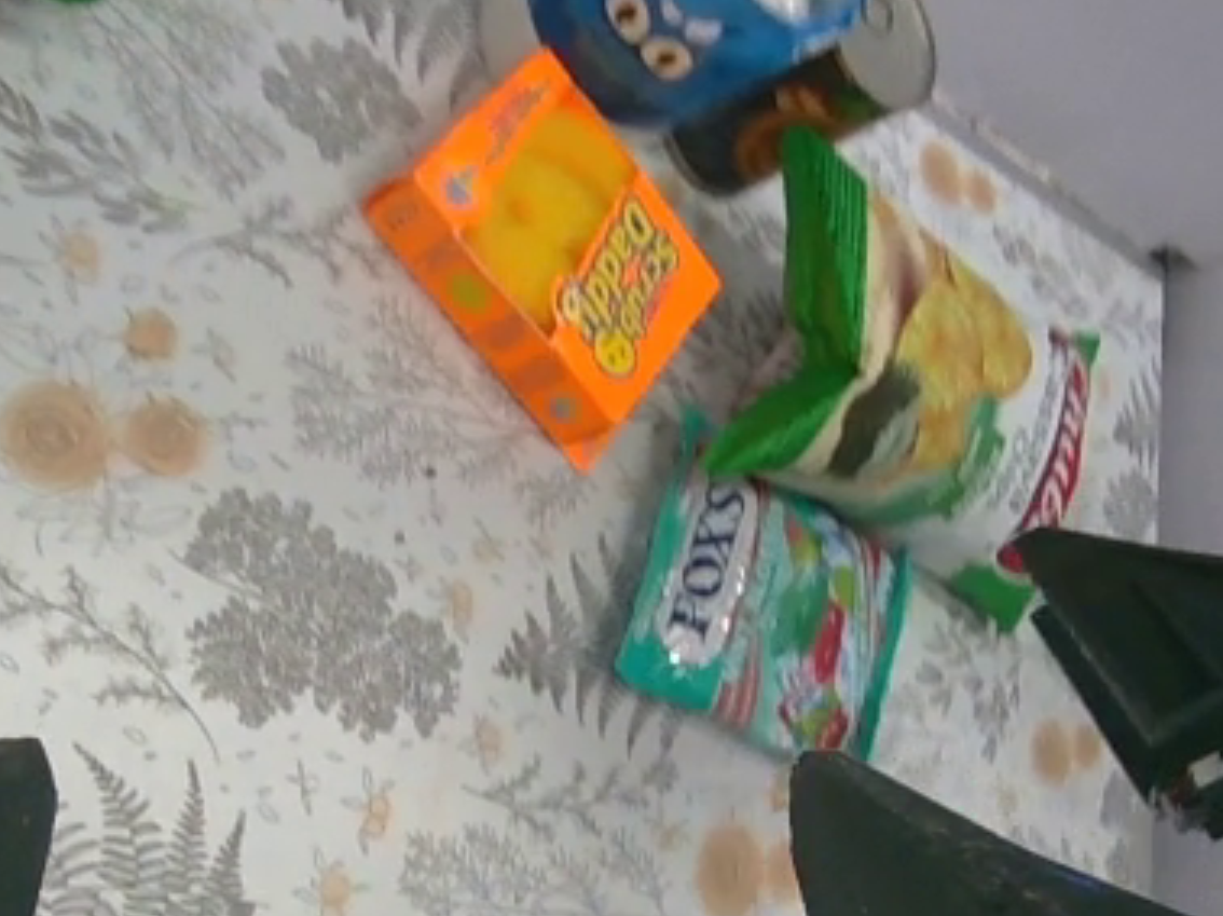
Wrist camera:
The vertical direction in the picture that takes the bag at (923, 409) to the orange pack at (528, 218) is up.
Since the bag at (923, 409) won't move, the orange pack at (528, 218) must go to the right in the image to meet it.
